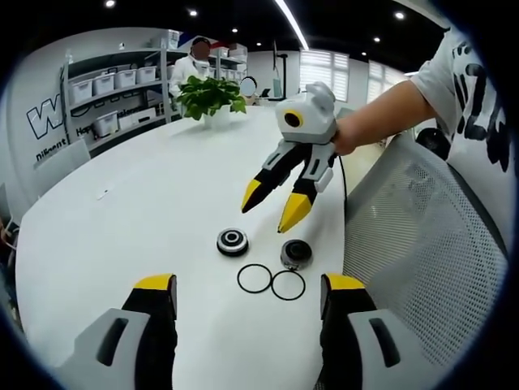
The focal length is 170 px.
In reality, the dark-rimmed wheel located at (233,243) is 4 cm wide.
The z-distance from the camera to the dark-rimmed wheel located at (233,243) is 23 cm.
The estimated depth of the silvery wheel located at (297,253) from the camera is 21 cm.
